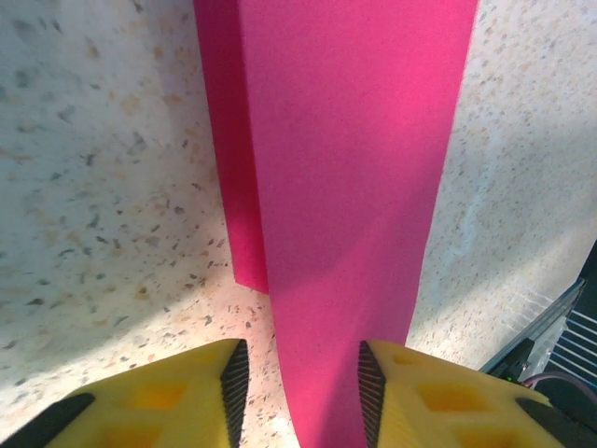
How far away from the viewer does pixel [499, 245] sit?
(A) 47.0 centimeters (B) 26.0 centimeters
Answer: (B) 26.0 centimeters
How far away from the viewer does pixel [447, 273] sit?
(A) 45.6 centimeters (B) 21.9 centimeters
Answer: (B) 21.9 centimeters
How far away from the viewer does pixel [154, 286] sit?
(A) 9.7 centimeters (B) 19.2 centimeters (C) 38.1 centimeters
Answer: (A) 9.7 centimeters
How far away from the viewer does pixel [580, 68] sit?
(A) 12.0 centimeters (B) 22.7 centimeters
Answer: (B) 22.7 centimeters
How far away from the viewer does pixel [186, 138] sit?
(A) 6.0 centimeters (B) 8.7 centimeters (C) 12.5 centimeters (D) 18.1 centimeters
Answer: (B) 8.7 centimeters
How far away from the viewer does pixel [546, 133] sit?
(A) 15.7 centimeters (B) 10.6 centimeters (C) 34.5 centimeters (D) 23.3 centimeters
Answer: (D) 23.3 centimeters
